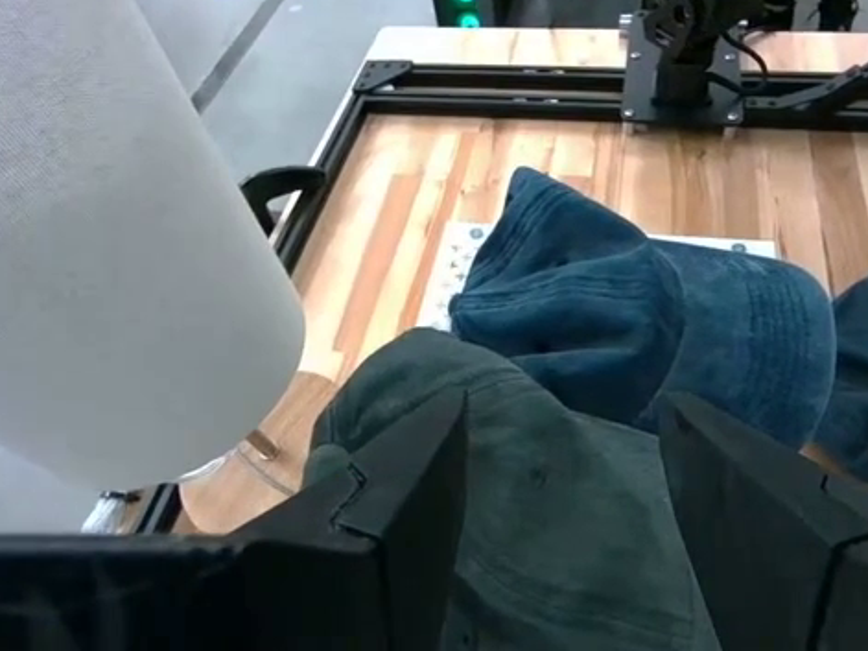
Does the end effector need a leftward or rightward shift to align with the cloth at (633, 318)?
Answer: right
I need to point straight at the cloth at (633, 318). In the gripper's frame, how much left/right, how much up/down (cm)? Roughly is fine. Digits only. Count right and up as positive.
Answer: 5, -4
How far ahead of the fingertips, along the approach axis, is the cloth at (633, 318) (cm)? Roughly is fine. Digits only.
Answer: 18
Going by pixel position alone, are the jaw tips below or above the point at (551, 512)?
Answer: above
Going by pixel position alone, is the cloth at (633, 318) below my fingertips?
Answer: no
